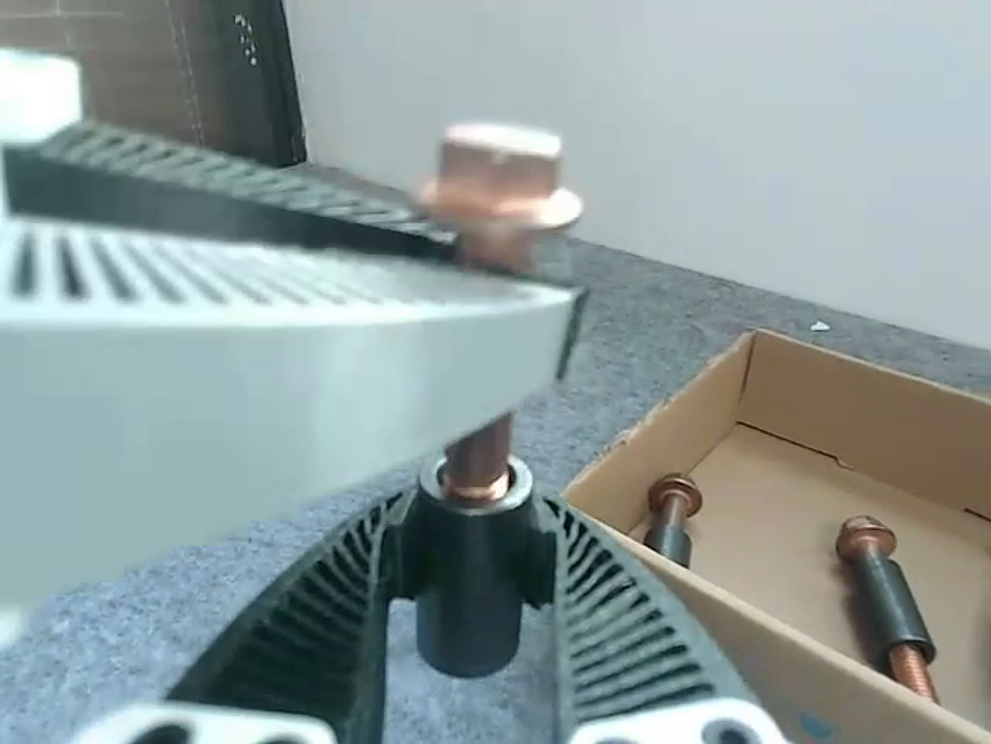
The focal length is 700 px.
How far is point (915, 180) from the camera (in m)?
0.389
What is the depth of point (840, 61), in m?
0.386
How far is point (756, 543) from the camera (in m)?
0.280
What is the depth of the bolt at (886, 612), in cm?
23.3
